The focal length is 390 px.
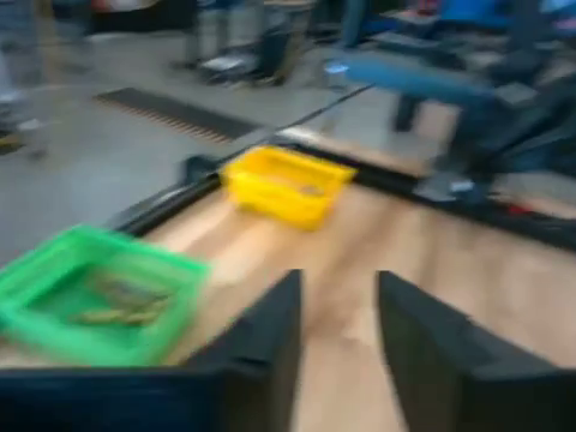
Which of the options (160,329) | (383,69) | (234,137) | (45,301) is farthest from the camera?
(234,137)

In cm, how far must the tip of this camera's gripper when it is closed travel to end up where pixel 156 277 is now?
31.0

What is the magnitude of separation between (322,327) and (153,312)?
0.164 metres

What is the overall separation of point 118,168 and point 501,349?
255.5 centimetres

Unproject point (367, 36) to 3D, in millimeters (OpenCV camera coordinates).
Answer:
(208, -466, 1001)

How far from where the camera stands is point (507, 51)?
1.811 feet

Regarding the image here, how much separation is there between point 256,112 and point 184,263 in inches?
128.77

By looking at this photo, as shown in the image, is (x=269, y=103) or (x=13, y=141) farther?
(x=269, y=103)

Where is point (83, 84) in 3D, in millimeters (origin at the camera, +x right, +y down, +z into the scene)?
(-1857, -1195, 3607)

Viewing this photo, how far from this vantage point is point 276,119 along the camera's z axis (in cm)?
336.3

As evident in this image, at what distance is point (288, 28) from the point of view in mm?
4079

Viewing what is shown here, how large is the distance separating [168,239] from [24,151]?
247.6 centimetres

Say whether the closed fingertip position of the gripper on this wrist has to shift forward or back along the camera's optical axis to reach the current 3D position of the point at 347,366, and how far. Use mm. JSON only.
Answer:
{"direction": "forward", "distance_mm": 240}

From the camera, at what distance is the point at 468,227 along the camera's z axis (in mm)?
577

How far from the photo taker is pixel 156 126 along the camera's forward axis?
2963 mm

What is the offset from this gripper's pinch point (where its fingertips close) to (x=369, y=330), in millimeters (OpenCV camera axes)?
(67, 96, 279)

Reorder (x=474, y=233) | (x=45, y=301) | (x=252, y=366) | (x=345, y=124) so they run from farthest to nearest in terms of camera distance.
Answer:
(x=345, y=124) > (x=474, y=233) > (x=45, y=301) > (x=252, y=366)

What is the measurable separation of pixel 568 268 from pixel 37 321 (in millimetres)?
611

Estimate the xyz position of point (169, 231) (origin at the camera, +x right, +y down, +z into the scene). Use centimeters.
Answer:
(-14.8, 1.9, 49.6)

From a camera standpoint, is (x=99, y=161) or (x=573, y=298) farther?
(x=99, y=161)

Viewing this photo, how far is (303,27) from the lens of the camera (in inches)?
175.09

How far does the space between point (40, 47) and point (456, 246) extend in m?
4.750

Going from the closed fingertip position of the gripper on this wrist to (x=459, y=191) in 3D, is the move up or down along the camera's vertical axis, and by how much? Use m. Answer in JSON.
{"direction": "up", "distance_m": 0.059}

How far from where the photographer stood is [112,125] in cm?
289.5

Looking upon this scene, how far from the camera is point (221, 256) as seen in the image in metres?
0.464

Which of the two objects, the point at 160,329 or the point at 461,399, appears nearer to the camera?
the point at 461,399

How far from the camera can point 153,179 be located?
2308 mm
